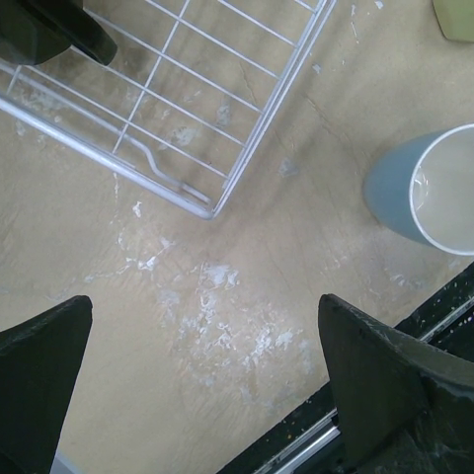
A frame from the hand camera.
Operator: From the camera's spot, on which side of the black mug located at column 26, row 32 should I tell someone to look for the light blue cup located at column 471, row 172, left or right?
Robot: right
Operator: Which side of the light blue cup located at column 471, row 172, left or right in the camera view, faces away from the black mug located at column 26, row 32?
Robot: right
